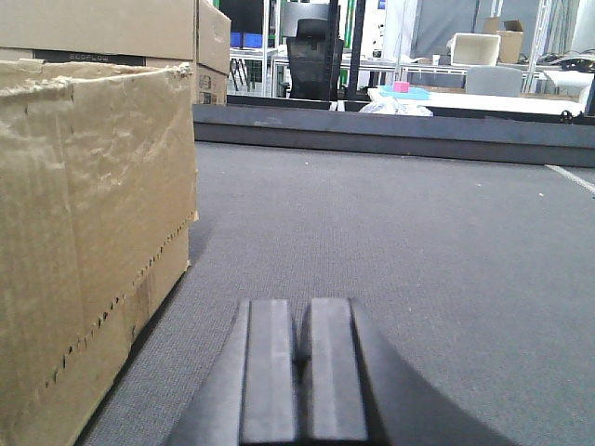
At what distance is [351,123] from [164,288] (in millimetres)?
742

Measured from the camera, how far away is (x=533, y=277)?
0.482m

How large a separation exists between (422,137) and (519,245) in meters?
0.513

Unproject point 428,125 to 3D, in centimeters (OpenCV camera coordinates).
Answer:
(29.8, -18.9, 104.7)

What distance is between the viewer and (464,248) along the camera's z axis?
542mm

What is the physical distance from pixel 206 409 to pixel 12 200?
0.144m

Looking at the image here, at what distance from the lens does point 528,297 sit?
1.449ft

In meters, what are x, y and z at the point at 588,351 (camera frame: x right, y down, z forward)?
(0.231, 0.114, 0.365)

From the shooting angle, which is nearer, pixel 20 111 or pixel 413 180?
pixel 20 111

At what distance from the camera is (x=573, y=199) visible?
73.8 cm

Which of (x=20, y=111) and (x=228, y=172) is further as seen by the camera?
(x=228, y=172)

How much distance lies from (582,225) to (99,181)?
0.635m

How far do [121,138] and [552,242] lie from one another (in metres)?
0.527

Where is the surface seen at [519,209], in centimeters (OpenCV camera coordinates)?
(33.1, 0.1, 68.7)

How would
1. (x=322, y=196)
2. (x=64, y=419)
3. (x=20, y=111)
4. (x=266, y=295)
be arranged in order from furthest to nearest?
(x=322, y=196)
(x=266, y=295)
(x=64, y=419)
(x=20, y=111)

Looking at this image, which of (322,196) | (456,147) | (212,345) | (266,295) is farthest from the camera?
(456,147)

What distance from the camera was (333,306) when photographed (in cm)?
10.5

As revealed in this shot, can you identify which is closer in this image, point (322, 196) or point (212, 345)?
point (212, 345)

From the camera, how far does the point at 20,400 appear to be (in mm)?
207

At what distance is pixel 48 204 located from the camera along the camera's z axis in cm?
20.8

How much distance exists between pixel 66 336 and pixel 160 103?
0.181 m

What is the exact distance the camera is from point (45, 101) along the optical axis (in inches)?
7.95

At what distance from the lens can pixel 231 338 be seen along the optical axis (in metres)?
0.097
